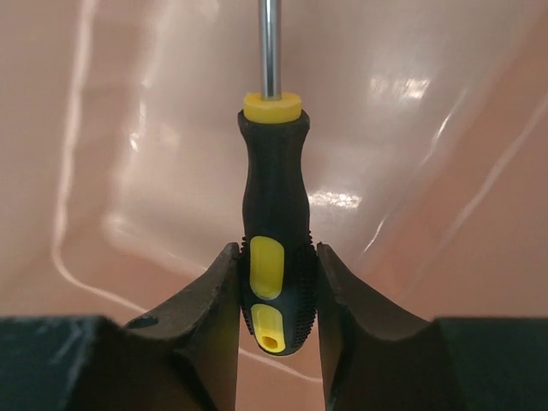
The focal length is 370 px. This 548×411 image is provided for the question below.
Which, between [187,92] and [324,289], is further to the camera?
[187,92]

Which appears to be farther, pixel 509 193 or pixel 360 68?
pixel 360 68

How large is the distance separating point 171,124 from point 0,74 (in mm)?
86

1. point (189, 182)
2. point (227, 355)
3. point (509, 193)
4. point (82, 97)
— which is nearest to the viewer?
point (227, 355)

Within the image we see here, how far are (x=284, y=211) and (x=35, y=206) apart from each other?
136 mm

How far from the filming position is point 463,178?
18.0 cm

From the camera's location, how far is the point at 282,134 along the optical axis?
0.112 m

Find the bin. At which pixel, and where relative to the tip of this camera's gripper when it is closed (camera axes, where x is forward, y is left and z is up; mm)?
(521, 213), offset (-11, -92, 16)

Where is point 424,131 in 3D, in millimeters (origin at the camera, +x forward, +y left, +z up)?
(192, -79, 39)

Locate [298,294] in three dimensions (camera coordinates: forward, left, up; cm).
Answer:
(13.2, -0.9, -3.2)

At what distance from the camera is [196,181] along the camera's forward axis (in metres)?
0.225

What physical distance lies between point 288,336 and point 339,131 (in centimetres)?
11.2

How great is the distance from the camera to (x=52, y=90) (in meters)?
0.161

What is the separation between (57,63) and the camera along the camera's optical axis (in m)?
0.157

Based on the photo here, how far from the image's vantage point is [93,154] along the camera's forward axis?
0.203 metres

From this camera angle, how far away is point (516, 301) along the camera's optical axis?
0.127 m

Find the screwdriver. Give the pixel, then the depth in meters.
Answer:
(275, 185), 0.117 meters

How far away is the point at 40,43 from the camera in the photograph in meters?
0.146

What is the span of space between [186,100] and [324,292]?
0.141 meters
